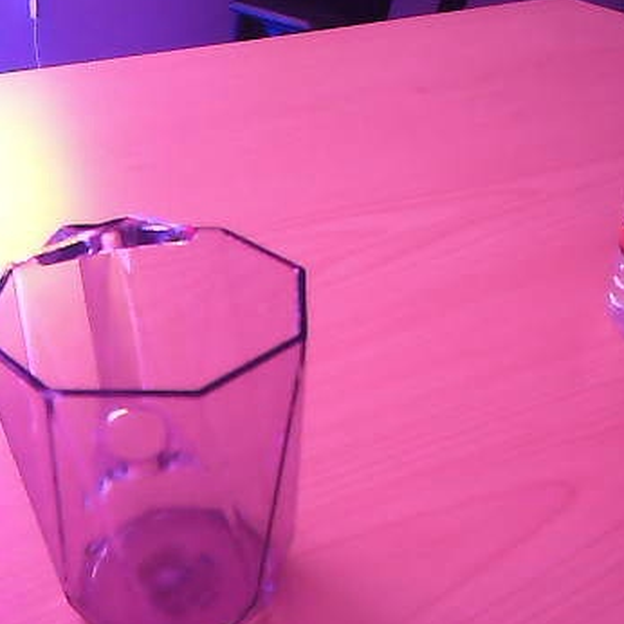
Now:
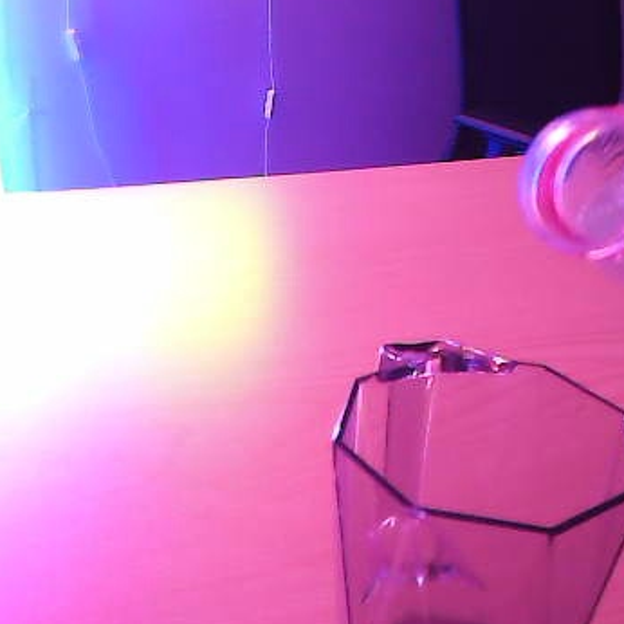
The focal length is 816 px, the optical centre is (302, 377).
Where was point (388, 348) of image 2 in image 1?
[66, 229]
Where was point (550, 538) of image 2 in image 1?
[201, 401]
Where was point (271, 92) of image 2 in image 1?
out of view
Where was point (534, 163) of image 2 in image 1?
moved
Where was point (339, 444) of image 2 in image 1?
out of view
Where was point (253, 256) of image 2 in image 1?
out of view
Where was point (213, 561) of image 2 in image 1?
out of view
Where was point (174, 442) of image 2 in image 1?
out of view
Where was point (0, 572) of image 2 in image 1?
out of view
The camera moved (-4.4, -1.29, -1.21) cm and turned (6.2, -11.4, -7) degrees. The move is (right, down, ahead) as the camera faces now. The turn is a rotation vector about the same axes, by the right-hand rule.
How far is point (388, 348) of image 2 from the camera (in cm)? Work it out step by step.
Same point in image 1: (66, 229)
Lens distortion: small
With the camera's turn undone = (66, 229) rotated by (-6.2, 11.4, 7) degrees = (250, 306)
Parallax in x = 250 - 388 = -138 px
Pixels from centre = 250 - 302 = -52 px
Depth = (focal length * move right - pixels from centre * move ahead) / parallax = (816 * (-4.4) - (-52) * (-1.21)) / (-138) = (-3590.4 - 62.92) / (-138) = -3653.32 / (-138) = 26.5 cm
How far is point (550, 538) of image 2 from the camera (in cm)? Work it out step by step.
Same point in image 1: (201, 401)
Lens distortion: small
With the camera's turn undone = (201, 401) rotated by (-6.2, 11.4, 7) degrees = (356, 487)
Parallax in x = 356 - 550 = -194 px
Pixels from centre = 356 - 302 = 54 px
Depth = (focal length * move right - pixels from centre * move ahead) / parallax = (816 * (-4.4) - 54 * (-1.21)) / (-194) = (-3590.4 - (-65.34)) / (-194) = -3525.06 / (-194) = 18.2 cm
